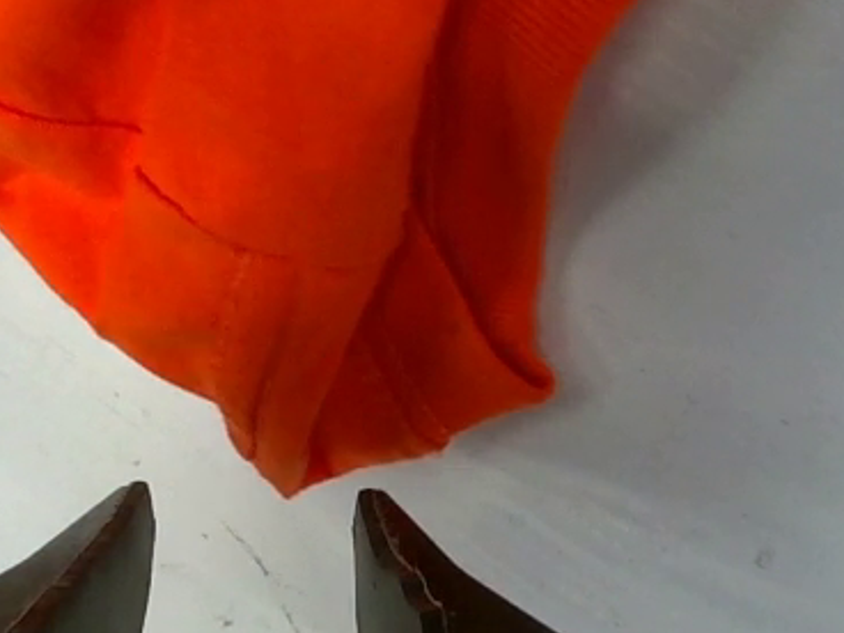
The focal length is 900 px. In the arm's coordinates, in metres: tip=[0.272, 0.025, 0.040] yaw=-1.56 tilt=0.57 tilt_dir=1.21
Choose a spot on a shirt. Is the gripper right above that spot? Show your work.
Shirt: pixel (313, 395)
Going straight down, the gripper lands at: (277, 478)
Offset right in the picture: about 0.007 m
Offset up in the picture: about 0.022 m
Picture right, in the arm's axes = (cos(yaw), sin(yaw)) = (cos(-1.56), sin(-1.56)) = (0.011, -1.000)
Picture up, in the arm's axes = (-sin(yaw), cos(yaw)) = (1.000, 0.011)
Move = offset right * picture right + offset up * picture up = 0.007 * (0.011, -1.000) + 0.022 * (1.000, 0.011) = (0.022, -0.007) m
New position = tip + move = (0.272, 0.025) + (0.022, -0.007) = (0.294, 0.018) m
Length of the move = sqrt(0.022^2 + (-0.007)^2) = 0.023 m
Lined up (within 0.02 m)? 0.023 >= 0.02, so no
